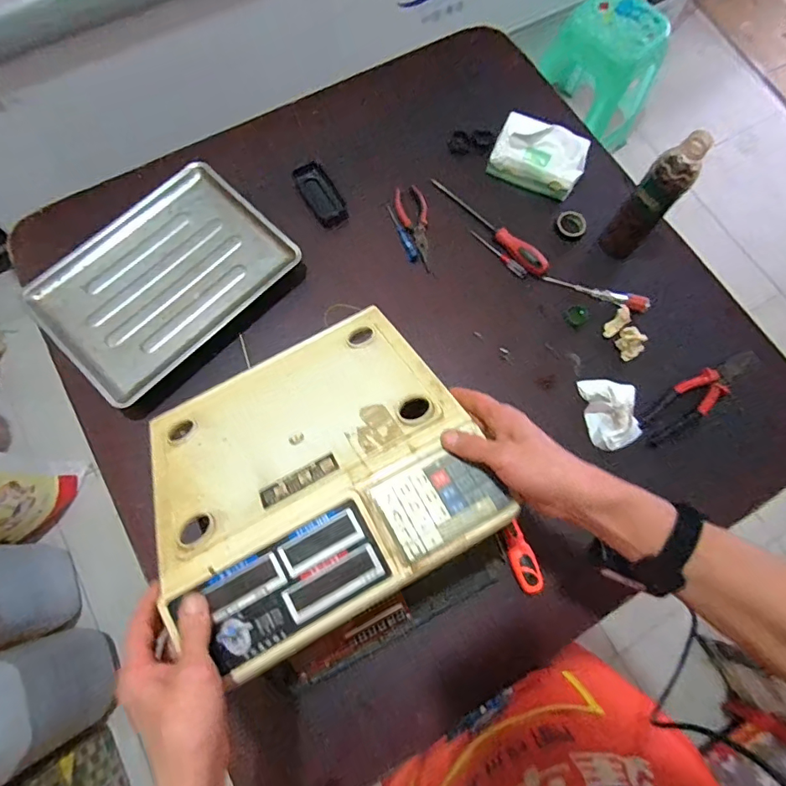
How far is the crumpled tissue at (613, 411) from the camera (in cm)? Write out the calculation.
Opposite edges: (609, 380), (609, 452)
Physical size across the line of sight ≈ 10.4 cm
Size in pixels = 452 − 380 = 72 px
Focal length ≈ 470 px
Depth = focal length × physical size ÷ size in pixels = 470 × 10.4 ÷ 72 = 67.9 cm
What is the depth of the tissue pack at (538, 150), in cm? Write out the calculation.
Opposite edges: (496, 140), (584, 172)
Physical size across the line of sight ≈ 15.3 cm
Size in pixels = √((584 − 496)² + (172 − 140)²) = 94 px
Depth = focal length × physical size ÷ size in pixels = 470 × 15.3 ÷ 94 = 76.5 cm
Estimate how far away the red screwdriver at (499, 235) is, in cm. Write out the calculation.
Opposite edges: (434, 178), (543, 276)
Physical size across the line of sight ≈ 23.5 cm
Size in pixels = √((543 − 434)² + (276 − 178)²) = 147 px
Depth = focal length × physical size ÷ size in pixels = 470 × 23.5 ÷ 147 = 75.1 cm
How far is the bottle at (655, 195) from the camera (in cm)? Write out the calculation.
Opposite edges: (709, 133), (603, 252)
Physical size across the line of sight ≈ 22.5 cm
Size in pixels = √((709 − 603)² + (252 − 133)²) = 159 px
Depth = focal length × physical size ÷ size in pixels = 470 × 22.5 ÷ 159 = 66.5 cm
